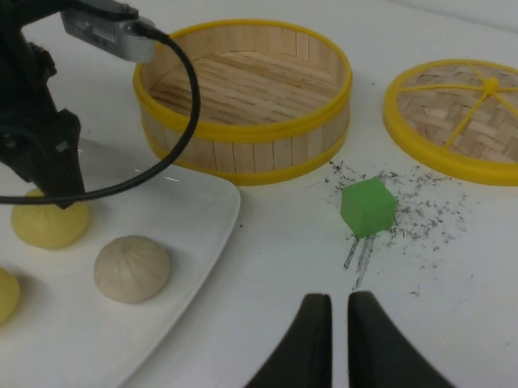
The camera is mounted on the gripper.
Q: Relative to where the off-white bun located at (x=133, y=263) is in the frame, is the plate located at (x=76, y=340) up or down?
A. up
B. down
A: B
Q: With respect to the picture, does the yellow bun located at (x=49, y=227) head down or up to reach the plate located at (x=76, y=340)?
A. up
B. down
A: B
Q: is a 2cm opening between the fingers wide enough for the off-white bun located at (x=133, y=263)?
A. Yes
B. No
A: B
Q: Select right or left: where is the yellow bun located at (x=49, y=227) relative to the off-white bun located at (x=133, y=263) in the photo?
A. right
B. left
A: B
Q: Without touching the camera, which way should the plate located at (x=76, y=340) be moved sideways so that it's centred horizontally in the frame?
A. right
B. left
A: A
